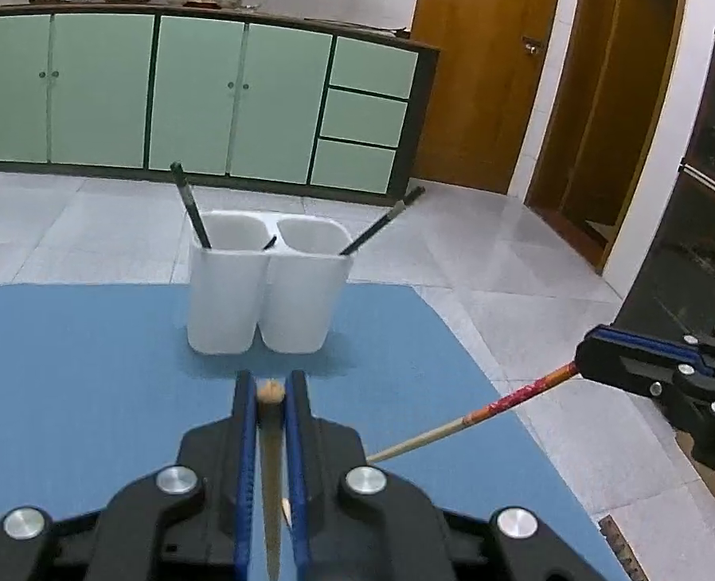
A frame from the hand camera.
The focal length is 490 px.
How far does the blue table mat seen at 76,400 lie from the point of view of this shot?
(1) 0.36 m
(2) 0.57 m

(1)

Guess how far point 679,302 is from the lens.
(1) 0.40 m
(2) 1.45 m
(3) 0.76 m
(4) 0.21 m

(2)

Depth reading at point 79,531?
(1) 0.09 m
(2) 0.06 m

(2)

